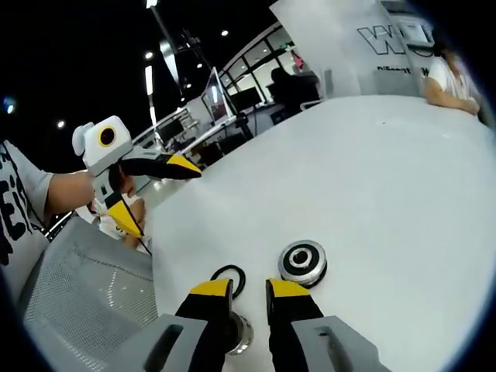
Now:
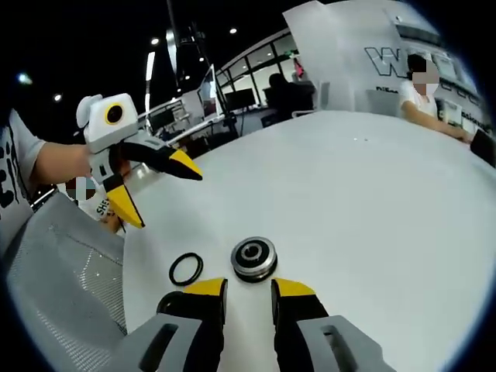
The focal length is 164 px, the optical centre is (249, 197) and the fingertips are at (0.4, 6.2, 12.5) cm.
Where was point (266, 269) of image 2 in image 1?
[317, 275]
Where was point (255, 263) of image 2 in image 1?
[305, 270]
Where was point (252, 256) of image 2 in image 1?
[301, 263]
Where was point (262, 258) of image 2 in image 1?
[312, 264]
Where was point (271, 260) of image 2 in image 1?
[322, 265]
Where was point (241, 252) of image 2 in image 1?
[289, 259]
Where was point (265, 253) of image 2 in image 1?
[315, 258]
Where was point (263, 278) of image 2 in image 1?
[313, 284]
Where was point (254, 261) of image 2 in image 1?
[304, 268]
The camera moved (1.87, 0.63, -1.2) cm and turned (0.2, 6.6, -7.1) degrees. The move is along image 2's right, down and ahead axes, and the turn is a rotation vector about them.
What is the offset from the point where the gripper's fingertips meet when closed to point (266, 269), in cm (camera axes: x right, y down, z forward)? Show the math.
Match in image 1: (317, 275)
Lens distortion: too large to triangulate
Estimated depth ≈ 12.8 cm
Right of the camera ≈ 1.4 cm
Down from the camera ≈ 6.0 cm
Offset = (right, down, depth) - fingertips = (1.4, 6.0, 12.8) - (0.4, 6.2, 12.5) = (1.0, -0.2, 0.3) cm
Between the fingers? yes
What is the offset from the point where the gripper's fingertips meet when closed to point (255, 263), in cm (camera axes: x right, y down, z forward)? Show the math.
Match in image 1: (305, 270)
Lens distortion: too large to triangulate
Estimated depth ≈ 13.1 cm
Right of the camera ≈ 0.5 cm
Down from the camera ≈ 5.6 cm
Offset = (right, down, depth) - fingertips = (0.5, 5.6, 13.1) - (0.4, 6.2, 12.5) = (0.1, -0.6, 0.6) cm
Between the fingers? maybe
